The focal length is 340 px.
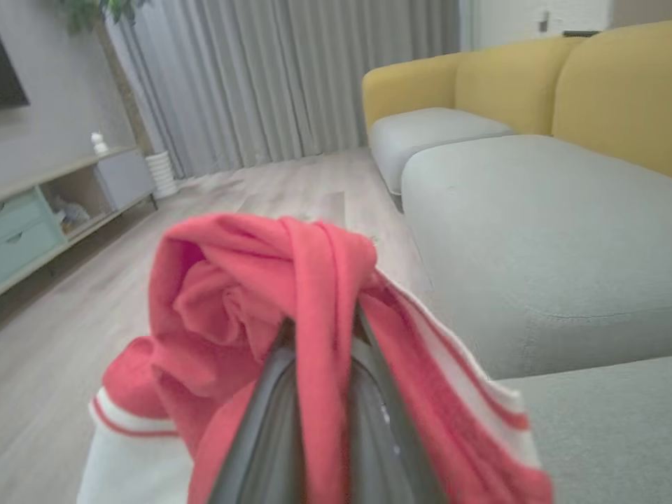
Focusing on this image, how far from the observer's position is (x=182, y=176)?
3.551 metres

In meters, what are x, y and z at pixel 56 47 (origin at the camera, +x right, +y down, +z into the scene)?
(-1.896, -1.397, 2.216)

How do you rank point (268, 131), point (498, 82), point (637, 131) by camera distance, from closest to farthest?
point (637, 131)
point (498, 82)
point (268, 131)

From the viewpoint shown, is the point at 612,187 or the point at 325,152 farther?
the point at 325,152

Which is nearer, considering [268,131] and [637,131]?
[637,131]

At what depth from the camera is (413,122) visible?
196.0cm

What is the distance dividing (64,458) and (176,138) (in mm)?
3257

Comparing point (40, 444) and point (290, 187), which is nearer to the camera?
point (40, 444)

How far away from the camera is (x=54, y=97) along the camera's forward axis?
2158 millimetres

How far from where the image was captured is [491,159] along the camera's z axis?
1046 mm

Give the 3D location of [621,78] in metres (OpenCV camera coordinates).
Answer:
(0.831, -0.508, 1.006)

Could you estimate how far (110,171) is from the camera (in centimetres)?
211.9

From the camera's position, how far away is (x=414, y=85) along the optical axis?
2.453 meters

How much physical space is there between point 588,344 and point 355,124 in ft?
10.597

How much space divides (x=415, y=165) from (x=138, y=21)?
3157 mm

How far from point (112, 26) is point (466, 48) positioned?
300.3 centimetres

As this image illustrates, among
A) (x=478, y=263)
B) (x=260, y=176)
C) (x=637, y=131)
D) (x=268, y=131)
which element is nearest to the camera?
(x=478, y=263)

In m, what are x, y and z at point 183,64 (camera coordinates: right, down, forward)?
(-1.405, -1.733, 3.137)

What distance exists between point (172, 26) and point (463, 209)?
339.8 centimetres

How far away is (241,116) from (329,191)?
1.638m

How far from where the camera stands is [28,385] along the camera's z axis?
1.013 meters

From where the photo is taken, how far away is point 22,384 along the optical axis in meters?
1.018

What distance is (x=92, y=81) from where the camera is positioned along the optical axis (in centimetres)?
252.8
